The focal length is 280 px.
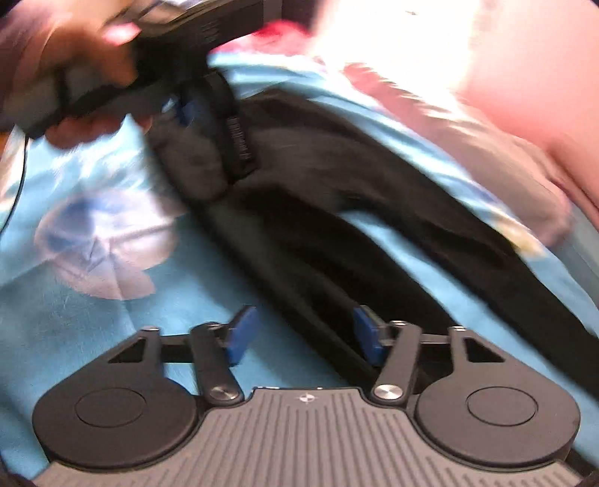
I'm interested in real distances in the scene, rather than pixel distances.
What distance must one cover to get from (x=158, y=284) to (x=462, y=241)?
331 millimetres

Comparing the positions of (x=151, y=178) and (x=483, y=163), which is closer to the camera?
(x=151, y=178)

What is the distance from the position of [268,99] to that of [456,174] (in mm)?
356

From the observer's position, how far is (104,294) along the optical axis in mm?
166

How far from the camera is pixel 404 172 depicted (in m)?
0.380

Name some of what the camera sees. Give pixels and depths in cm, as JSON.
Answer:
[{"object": "bunched waistband", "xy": [197, 136], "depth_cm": 31.2}]

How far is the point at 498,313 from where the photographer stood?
0.256m

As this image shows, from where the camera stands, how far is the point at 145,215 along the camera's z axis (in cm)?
22.6

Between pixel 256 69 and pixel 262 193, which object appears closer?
pixel 262 193

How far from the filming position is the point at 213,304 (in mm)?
192

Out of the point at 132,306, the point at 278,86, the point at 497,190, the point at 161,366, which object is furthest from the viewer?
the point at 497,190

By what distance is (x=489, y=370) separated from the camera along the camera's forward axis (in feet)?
0.187

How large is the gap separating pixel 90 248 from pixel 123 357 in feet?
0.570

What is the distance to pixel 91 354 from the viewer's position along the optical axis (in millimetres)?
135

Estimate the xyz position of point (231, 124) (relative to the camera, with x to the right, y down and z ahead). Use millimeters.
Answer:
(-57, -90, 194)

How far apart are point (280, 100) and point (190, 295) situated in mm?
375

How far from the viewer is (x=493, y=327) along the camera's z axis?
0.244 metres

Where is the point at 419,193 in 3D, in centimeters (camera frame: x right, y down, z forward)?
(15.3, -6.7, 35.6)
